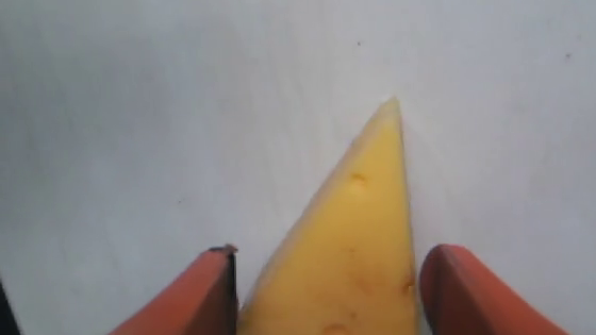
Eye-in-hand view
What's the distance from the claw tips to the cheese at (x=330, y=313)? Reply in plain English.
From the fingertips, the distance to the cheese at (x=330, y=313) comes to 0.007 m.
